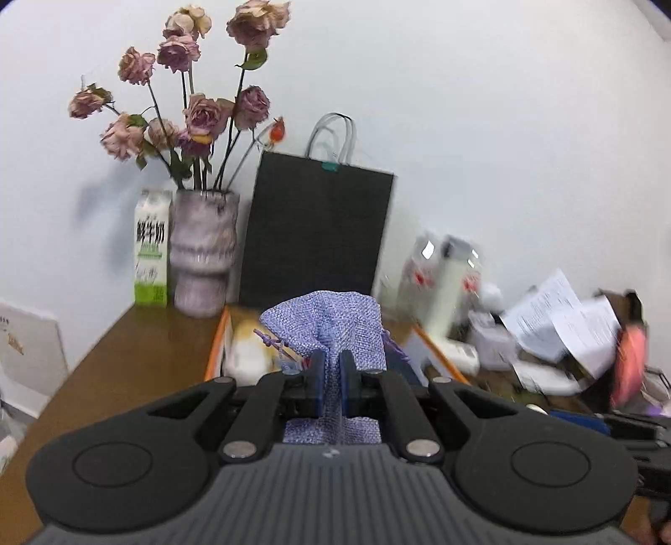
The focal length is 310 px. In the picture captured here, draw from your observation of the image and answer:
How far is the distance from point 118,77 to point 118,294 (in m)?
0.521

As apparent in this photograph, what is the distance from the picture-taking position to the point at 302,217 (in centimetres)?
54.0

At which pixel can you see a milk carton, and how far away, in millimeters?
[151, 247], 517 millimeters

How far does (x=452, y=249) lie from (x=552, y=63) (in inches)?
27.10

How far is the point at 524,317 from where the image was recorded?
2.312 feet

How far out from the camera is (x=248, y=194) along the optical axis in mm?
591

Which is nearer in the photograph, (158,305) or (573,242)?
(158,305)

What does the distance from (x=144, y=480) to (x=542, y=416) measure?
3.62 inches

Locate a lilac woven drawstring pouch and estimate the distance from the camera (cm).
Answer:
(331, 323), 17.1 cm

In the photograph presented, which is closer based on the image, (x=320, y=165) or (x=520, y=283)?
(x=320, y=165)

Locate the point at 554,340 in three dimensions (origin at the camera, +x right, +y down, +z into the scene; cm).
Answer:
(55.9, 15.3, 62.4)

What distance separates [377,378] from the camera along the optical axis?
3.81 inches

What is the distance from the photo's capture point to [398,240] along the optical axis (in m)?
0.680

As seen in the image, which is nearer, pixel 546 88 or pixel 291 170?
pixel 291 170

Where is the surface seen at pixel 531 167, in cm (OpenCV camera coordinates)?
(51.8, -29.0, 64.6)

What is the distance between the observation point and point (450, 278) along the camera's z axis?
1.877 ft

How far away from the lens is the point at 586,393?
16.37 inches

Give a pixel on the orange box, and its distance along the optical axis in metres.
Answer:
(216, 352), 0.350 metres

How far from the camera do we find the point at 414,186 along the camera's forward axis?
25.30 inches

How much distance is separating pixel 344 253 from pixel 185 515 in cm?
54.0
